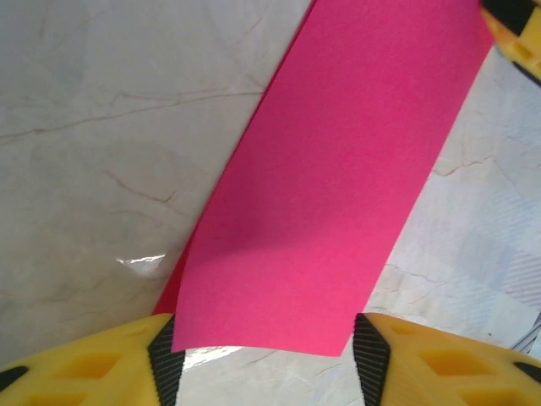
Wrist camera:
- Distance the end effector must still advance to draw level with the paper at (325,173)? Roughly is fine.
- Roughly 4 centimetres
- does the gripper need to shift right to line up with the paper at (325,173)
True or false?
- True
